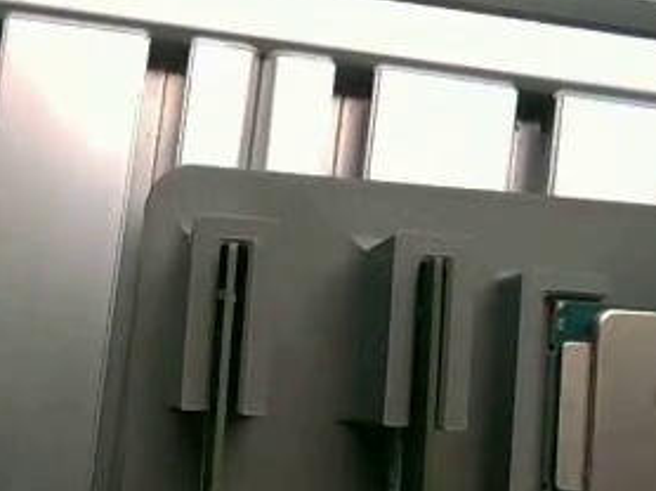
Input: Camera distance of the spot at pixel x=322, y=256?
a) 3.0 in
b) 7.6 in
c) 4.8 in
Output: b
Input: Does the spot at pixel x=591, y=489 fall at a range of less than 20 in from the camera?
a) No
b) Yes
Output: b
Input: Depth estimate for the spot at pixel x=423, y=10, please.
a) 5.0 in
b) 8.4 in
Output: b
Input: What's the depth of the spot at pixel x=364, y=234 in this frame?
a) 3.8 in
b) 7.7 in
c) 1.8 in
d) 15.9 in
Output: b
